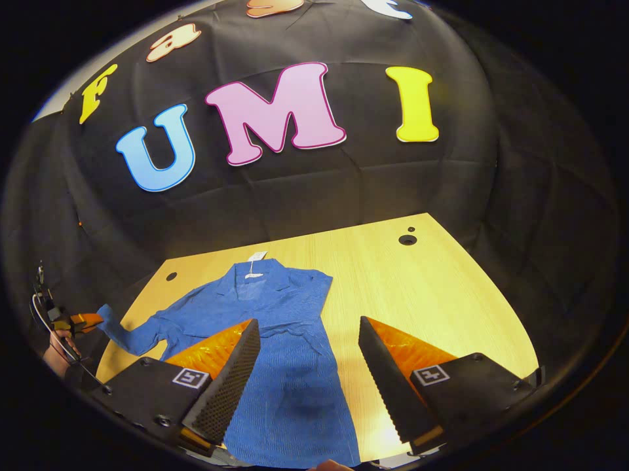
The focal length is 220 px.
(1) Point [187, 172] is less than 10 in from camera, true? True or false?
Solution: False
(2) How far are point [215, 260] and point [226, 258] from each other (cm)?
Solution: 5.0
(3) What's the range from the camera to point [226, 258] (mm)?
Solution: 714
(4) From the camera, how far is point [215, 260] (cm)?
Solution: 71.6
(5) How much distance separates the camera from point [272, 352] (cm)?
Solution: 33.3
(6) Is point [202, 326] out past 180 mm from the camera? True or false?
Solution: True
